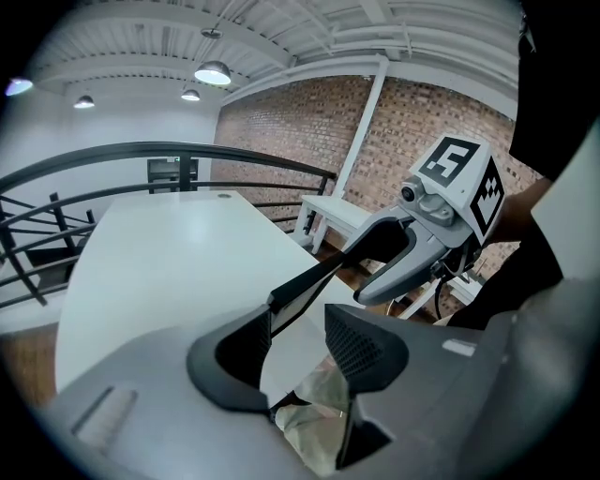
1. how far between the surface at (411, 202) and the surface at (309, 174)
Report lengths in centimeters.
207.7 cm
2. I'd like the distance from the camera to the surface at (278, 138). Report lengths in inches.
88.9 in
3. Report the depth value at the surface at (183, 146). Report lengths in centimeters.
53.8 cm
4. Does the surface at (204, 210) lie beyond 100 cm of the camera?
no
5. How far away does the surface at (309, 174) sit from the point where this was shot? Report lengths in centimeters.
199.6 cm
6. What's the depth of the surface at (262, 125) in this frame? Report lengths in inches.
97.8 in
